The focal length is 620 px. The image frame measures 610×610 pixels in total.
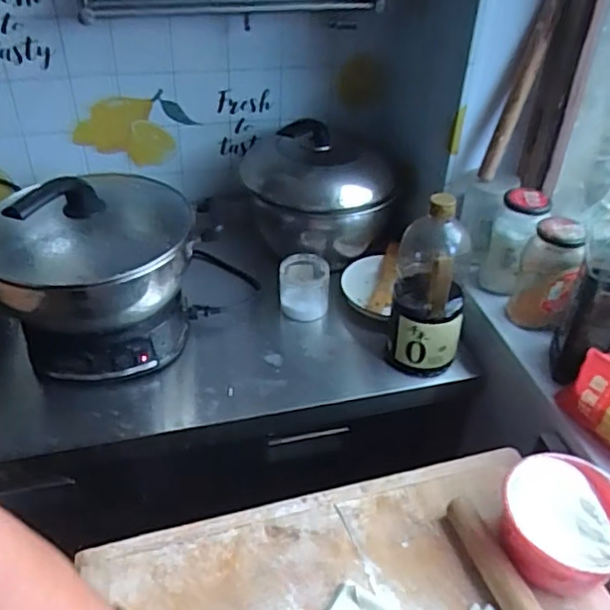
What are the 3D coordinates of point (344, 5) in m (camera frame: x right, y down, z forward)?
(0.069, -0.522, 1.082)

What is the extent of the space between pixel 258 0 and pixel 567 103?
0.532 m

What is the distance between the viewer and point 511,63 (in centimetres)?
93.6

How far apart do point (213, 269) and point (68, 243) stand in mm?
334

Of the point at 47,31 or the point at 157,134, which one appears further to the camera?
the point at 157,134

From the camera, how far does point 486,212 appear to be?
3.303ft

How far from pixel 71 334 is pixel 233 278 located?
0.342 meters

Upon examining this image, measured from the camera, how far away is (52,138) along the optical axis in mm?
1162

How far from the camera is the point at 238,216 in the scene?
1.318m

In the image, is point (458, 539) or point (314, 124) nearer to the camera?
point (458, 539)

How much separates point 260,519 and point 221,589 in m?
0.092

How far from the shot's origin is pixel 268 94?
1.200 m

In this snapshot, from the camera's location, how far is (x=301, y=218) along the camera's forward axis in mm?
1090

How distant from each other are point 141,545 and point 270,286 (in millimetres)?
542

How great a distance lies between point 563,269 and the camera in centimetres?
89.9

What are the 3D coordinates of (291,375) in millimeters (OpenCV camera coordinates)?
(-21, 111, 983)

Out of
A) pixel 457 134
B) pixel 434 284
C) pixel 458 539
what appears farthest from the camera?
pixel 457 134

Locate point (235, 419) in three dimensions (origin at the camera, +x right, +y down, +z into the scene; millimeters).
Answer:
(-102, 168, 916)

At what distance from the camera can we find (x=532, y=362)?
3.081 ft

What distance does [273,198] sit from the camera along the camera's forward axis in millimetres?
1095

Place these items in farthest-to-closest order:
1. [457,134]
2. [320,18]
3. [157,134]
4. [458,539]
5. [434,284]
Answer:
[157,134] > [320,18] > [457,134] > [434,284] > [458,539]

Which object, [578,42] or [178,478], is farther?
[178,478]

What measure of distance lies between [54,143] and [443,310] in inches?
31.18
